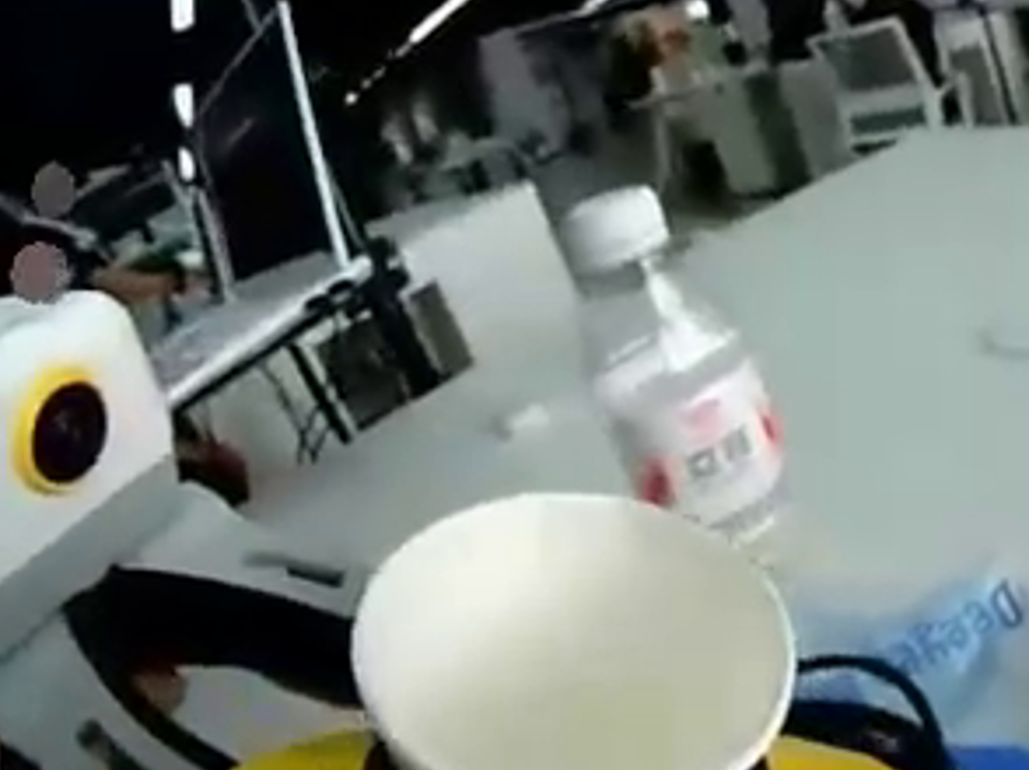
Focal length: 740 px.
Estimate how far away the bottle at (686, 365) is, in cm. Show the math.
Real size ≈ 5.3 cm
Endpoints: (601, 400), (744, 343)
Size in pixels = √((744 - 601)² + (400 - 343)²) = 154 px
Distance = focal length · real size / size in pixels = 740 · 5.3 / 154 = 25.5 cm
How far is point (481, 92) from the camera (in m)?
4.68
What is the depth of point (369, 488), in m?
0.58
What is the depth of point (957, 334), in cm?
42.6
